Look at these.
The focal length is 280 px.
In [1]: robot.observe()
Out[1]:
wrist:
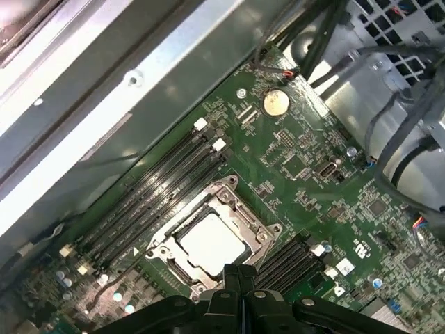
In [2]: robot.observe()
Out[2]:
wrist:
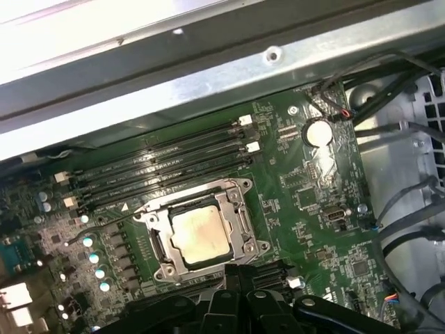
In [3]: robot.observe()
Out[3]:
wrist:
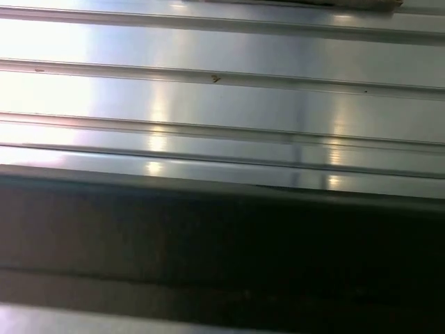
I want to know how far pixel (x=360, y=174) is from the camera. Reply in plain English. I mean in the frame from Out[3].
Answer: It's about 21.0 cm away.
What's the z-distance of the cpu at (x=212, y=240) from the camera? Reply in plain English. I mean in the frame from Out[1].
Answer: It's about 22.8 cm away.
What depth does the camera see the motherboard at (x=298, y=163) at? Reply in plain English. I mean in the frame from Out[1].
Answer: Maybe 22.8 cm.
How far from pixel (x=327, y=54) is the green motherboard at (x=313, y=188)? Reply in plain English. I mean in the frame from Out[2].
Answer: It comes to 17.1 cm.
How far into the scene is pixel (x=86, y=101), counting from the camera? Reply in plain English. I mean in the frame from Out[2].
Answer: About 7.4 cm from the camera.
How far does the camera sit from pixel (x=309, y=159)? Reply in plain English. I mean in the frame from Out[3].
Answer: It's roughly 21.2 cm from the lens.
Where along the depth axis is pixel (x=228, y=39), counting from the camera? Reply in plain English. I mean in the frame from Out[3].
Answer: Somewhere near 21.0 cm.
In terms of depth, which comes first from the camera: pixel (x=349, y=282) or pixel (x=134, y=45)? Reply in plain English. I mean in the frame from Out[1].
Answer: It's pixel (x=134, y=45).
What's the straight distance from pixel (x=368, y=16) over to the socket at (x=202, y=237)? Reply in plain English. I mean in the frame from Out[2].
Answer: Just about 19.1 cm.
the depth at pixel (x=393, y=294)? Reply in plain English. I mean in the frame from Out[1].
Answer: About 24.3 cm.
